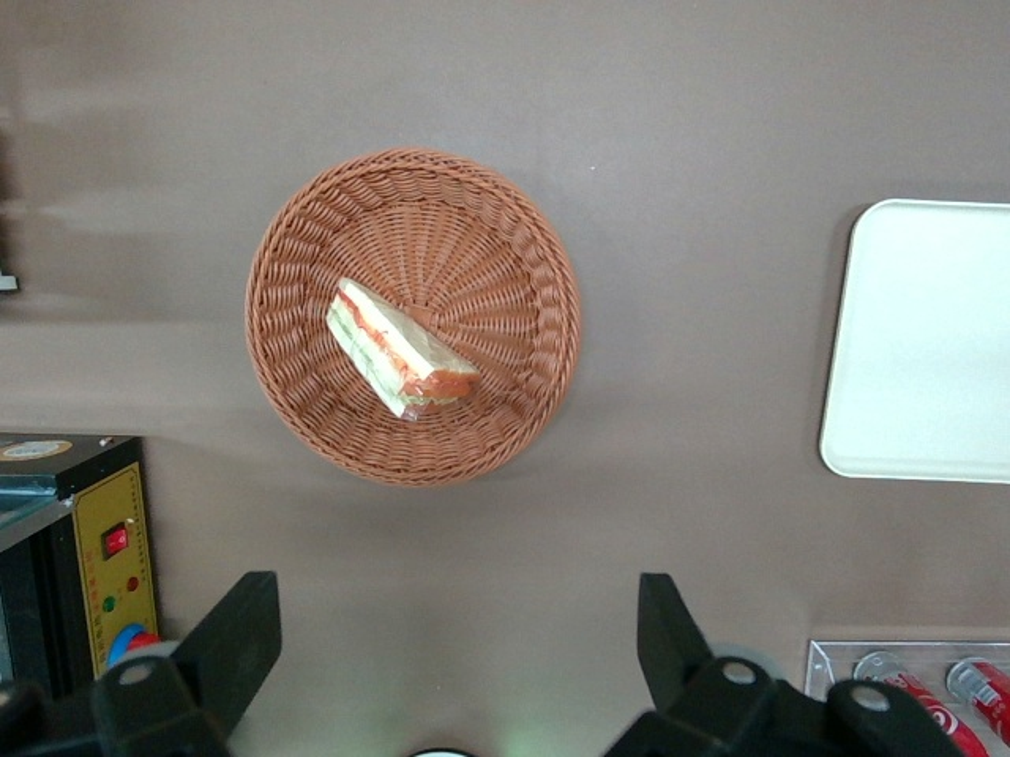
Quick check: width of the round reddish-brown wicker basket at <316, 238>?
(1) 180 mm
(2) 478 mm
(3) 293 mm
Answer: 3
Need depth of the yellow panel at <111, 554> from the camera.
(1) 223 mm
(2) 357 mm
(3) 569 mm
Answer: 3
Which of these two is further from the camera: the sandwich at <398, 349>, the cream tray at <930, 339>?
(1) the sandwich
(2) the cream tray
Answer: 2
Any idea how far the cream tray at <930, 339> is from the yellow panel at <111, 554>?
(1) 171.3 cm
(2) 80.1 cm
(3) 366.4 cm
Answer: 2
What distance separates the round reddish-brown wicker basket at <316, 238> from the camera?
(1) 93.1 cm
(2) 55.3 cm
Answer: 2
